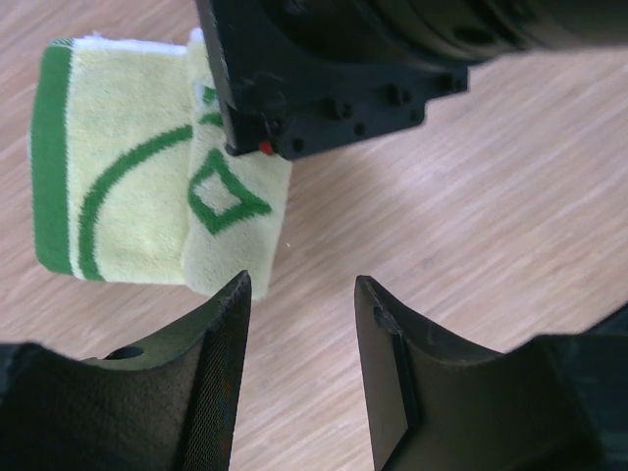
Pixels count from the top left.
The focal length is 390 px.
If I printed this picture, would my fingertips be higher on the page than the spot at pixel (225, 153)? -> Nope
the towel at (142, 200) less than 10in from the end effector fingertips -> Yep
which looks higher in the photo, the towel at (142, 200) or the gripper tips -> The towel at (142, 200)
